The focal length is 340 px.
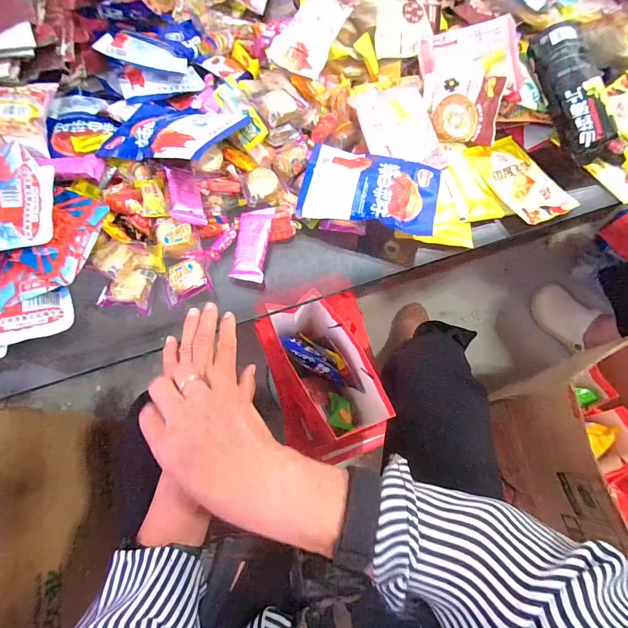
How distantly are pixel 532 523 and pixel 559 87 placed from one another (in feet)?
1.833

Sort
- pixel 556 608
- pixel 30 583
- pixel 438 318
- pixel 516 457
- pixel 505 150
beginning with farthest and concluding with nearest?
1. pixel 438 318
2. pixel 516 457
3. pixel 505 150
4. pixel 30 583
5. pixel 556 608

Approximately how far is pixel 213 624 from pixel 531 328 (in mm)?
929

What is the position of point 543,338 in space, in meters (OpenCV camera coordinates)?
(0.602, 0.063, 0.893)

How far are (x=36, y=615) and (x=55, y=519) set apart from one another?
0.346 feet

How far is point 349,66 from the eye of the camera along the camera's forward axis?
50.3 centimetres

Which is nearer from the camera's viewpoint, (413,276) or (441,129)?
(441,129)

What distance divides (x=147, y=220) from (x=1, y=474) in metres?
0.353

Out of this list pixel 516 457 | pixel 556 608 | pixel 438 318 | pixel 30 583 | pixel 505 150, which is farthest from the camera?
pixel 438 318

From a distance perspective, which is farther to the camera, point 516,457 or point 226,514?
point 516,457

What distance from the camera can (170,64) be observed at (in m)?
0.491

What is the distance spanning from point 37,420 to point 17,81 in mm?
448

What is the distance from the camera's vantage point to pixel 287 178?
0.459 m

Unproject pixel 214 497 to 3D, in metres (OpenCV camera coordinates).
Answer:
(-0.071, 0.131, 0.250)

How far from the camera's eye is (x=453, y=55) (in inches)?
18.71

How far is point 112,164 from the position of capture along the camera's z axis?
44.0 cm

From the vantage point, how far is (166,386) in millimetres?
282

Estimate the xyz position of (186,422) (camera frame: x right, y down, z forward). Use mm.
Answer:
(-97, 82, 264)

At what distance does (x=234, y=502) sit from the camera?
25.0 cm

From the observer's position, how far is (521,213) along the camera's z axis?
17.90 inches

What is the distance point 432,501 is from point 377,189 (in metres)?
0.347

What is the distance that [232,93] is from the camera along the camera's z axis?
44.1cm

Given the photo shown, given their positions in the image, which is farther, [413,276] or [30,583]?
[413,276]
